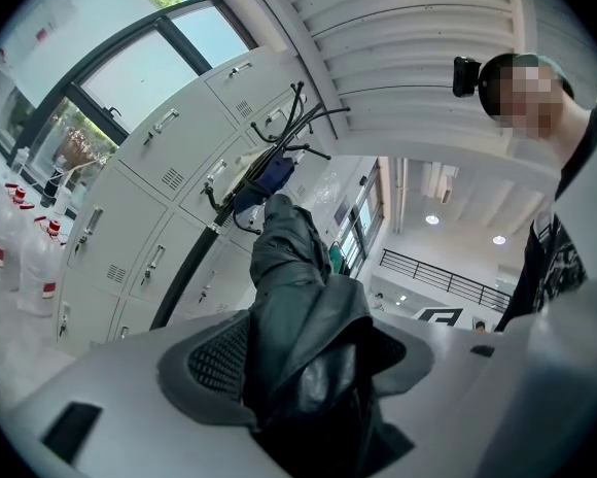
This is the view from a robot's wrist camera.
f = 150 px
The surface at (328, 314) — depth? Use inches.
About 3.6 in

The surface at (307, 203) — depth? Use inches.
About 47.6 in

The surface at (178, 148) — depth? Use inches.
About 17.5 in

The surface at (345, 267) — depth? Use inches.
About 104.2 in

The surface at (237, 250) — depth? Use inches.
About 30.8 in

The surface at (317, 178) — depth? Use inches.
About 43.4 in

